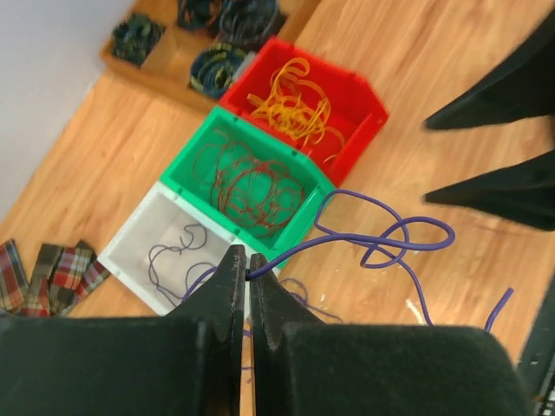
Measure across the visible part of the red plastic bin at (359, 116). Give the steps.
Actual span ~ 18.2 cm
Edges: (251, 63), (367, 144)
Span in the image = sqrt((367 - 251)**2 + (144 - 63)**2) = 141 px
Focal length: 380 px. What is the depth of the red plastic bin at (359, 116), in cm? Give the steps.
Depth = focal length * actual span / span in the image = 380 * 18.2 / 141 = 49.0 cm
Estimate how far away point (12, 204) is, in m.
0.593
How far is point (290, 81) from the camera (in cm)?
50.9
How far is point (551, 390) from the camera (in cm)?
38.7
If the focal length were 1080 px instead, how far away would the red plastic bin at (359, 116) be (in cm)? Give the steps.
Depth = focal length * actual span / span in the image = 1080 * 18.2 / 141 = 139.4 cm
